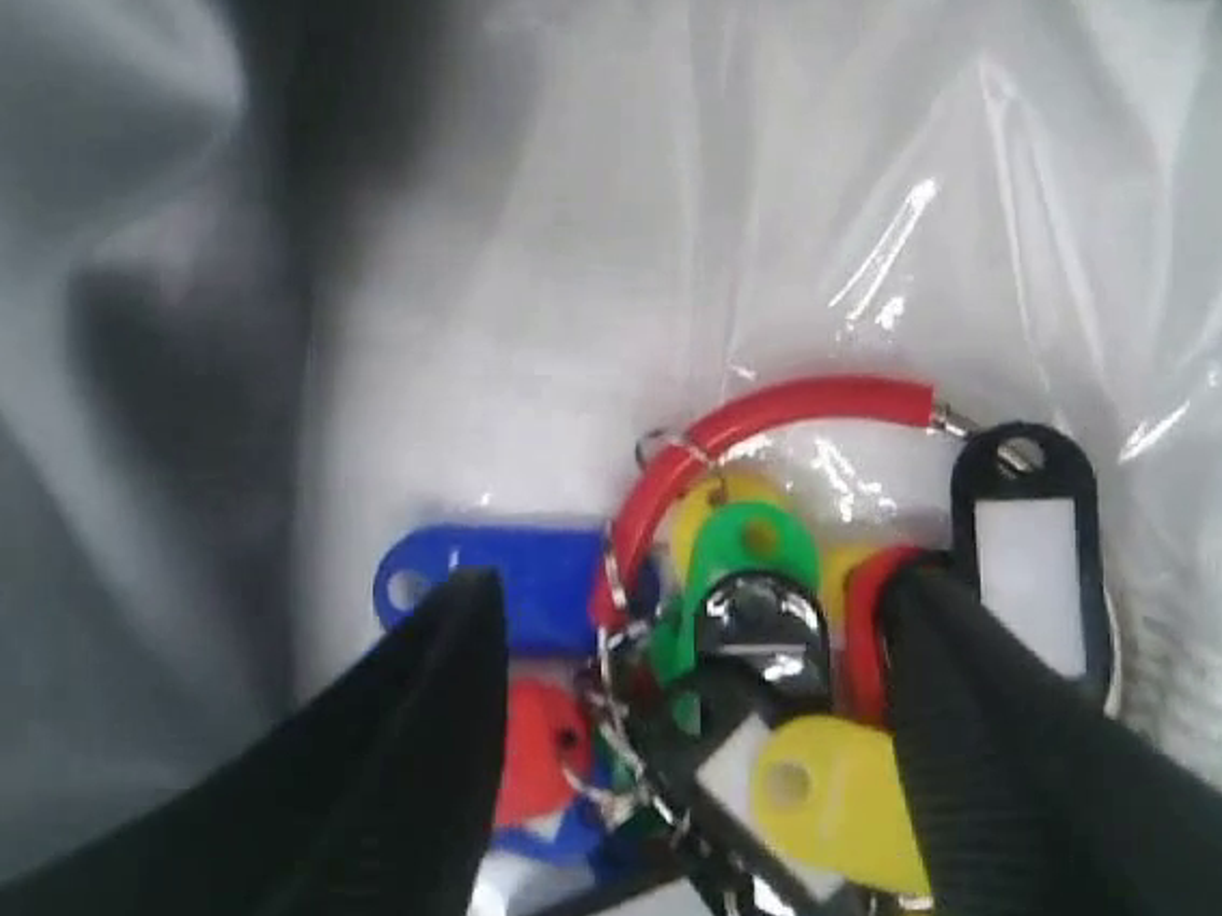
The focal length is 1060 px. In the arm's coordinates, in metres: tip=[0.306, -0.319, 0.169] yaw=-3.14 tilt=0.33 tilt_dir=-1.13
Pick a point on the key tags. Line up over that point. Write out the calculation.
Key tags: at (755, 585)
Spot straight below the gripper: (739, 546)
Gap right in the picture: about 0.003 m
Gap up in the picture: about -0.006 m
Picture right, in the arm's axes = (cos(yaw), sin(yaw)) = (cos(-3.14), sin(-3.14)) = (-1.000, -0.002)
Picture up, in the arm's axes = (-sin(yaw), cos(yaw)) = (0.002, -1.000)
Move = gap right * picture right + gap up * picture up = 0.003 * (-1.000, -0.002) + (-0.006) * (0.002, -1.000) = (-0.003, 0.006) m
Goal = tip + move = (0.306, -0.319) + (-0.003, 0.006) = (0.303, -0.313) m
Distance to move = sqrt((-0.003)^2 + 0.006^2) = 0.007 m
Lined up already (within 0.02 m)? 0.007 < 0.02, so yes
